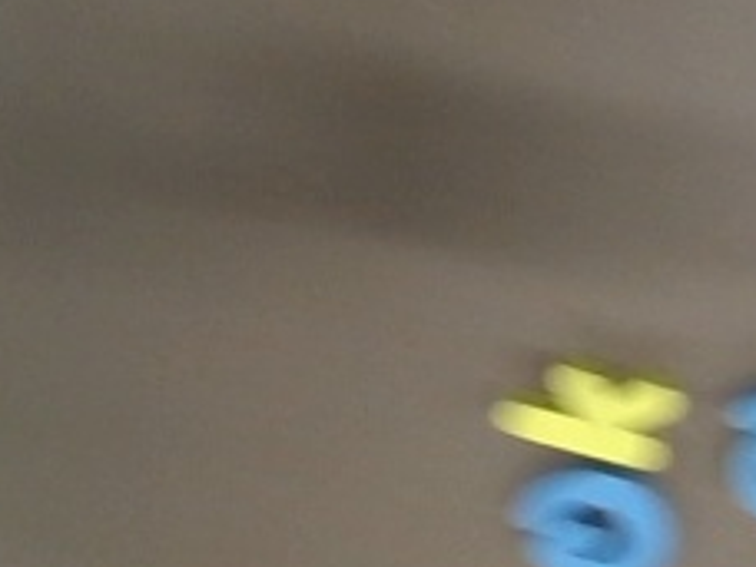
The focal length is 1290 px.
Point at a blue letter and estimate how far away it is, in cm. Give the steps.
Pixel: (601, 528)
Opposite edges: (525, 530), (678, 530)
Size in pixels = 678 − 525 = 153 px
True size ≈ 3.5 cm
Depth = focal length × true size ÷ size in pixels = 1290 × 3.5 ÷ 153 = 29.5 cm
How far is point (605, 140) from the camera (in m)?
0.272
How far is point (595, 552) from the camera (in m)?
0.299
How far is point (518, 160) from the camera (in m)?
0.276
